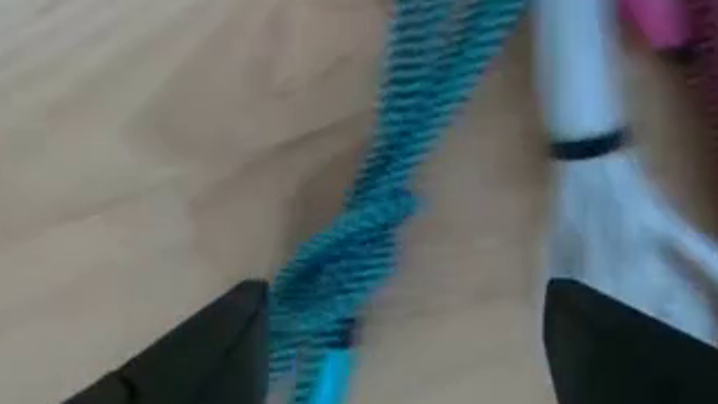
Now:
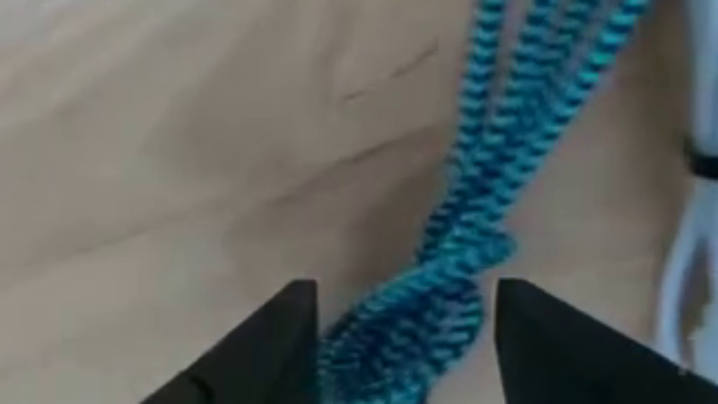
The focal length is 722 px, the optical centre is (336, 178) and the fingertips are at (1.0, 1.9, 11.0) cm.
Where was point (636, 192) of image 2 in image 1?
[510, 164]
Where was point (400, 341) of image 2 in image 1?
[327, 279]
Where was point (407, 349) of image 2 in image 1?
[328, 285]
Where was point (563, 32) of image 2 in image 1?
[452, 43]
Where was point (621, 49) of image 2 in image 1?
[494, 57]
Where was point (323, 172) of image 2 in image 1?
[264, 155]
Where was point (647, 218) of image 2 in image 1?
[521, 184]
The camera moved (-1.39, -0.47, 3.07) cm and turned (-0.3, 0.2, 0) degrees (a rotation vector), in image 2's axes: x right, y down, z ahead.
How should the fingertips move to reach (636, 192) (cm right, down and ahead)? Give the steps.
Match in image 1: (510, 164)
Lens distortion: small
Corrected for the turn = (510, 164) rotated by (0.3, -0.2, 0) degrees = (507, 160)
Shift in x = 507 - 636 = -129 px
Pixels from centre = 507 - 336 = 171 px
Depth = (focal length * move right - pixels from centre * move ahead) / shift = (722 * (-1.39) - 171 * 3.07) / (-129) = (-1003.58 - 524.97) / (-129) = -1528.55 / (-129) = 11.8 cm
Right of the camera = (x - centre x) * depth / focal length = (636 - 336) * 11.8 / 722 = 4.9 cm
Down from the camera = (y - centre y) * depth / focal length = (192 - 178) * 11.8 / 722 = 0.2 cm
Offset = (right, down, depth) - fingertips = (4.9, 0.2, 11.8) - (1.0, 1.9, 11.0) = (3.9, -1.7, 0.8) cm
Between the fingers? maybe
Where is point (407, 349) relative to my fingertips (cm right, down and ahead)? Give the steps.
Match in image 1: (328, 285)
Lens distortion: small
Corrected for the turn = (328, 285) rotated by (0.3, -0.2, 0) degrees = (325, 281)
Shift in x = 325 - 407 = -82 px
Pixels from centre = 325 - 336 = -11 px
Depth = (focal length * move right - pixels from centre * move ahead) / shift = (722 * (-1.39) - (-11) * 3.07) / (-82) = (-1003.58 - (-33.77)) / (-82) = -969.81 / (-82) = 11.8 cm
Right of the camera = (x - centre x) * depth / focal length = (407 - 336) * 11.8 / 722 = 1.2 cm
Down from the camera = (y - centre y) * depth / focal length = (349 - 178) * 11.8 / 722 = 2.8 cm
Offset = (right, down, depth) - fingertips = (1.2, 2.8, 11.8) - (1.0, 1.9, 11.0) = (0.2, 0.9, 0.8) cm
Between the fingers? maybe
